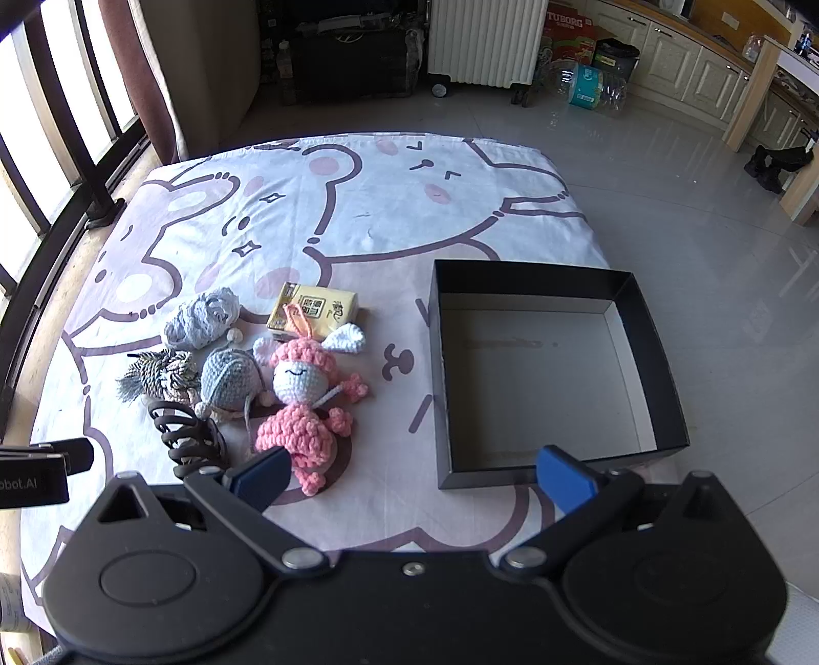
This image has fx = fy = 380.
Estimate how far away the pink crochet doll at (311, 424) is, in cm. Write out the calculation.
True size ≈ 12.3 cm
Edge pixels: (310, 337), (312, 495)
Size in the image = √((312 - 310)² + (495 - 337)²) = 158 px
Distance from the camera = focal length · true size / size in the image = 380 · 12.3 / 158 = 29.6 cm
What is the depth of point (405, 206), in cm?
45.5
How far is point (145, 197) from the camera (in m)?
0.484
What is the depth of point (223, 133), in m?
0.822
